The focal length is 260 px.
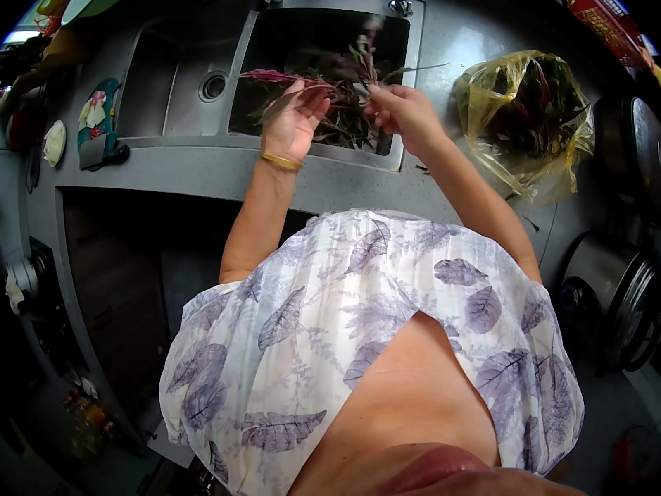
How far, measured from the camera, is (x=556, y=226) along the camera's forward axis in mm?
412

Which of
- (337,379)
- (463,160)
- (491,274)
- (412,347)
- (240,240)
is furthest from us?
(240,240)

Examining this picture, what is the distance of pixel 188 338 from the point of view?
0.191 meters

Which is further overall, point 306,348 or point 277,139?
point 277,139

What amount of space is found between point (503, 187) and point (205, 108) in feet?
2.635

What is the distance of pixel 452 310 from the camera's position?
0.558 feet

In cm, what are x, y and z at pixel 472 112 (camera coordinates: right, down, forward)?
(21.2, -20.7, 30.1)

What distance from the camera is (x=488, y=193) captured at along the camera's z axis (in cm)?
27.0

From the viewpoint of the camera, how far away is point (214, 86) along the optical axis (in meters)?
0.645

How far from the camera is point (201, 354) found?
0.550 feet

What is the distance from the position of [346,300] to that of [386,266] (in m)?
0.048

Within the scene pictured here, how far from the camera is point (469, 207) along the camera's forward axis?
0.943 feet

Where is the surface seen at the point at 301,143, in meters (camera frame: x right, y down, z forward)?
(-0.037, -0.136, 0.309)

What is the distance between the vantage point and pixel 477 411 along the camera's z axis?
11.9 cm

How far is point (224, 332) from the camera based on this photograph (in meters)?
0.186

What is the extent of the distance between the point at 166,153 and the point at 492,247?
0.632 metres

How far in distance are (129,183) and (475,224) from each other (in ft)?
2.403

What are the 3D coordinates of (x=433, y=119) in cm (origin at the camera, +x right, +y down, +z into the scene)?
(12.4, -15.6, 26.3)

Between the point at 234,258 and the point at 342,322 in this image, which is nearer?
the point at 342,322

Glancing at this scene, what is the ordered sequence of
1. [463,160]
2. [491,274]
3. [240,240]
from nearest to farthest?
[491,274]
[463,160]
[240,240]

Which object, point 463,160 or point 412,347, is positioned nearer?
point 412,347

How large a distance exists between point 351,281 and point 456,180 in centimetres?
19.3

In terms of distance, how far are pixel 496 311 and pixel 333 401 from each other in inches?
5.73
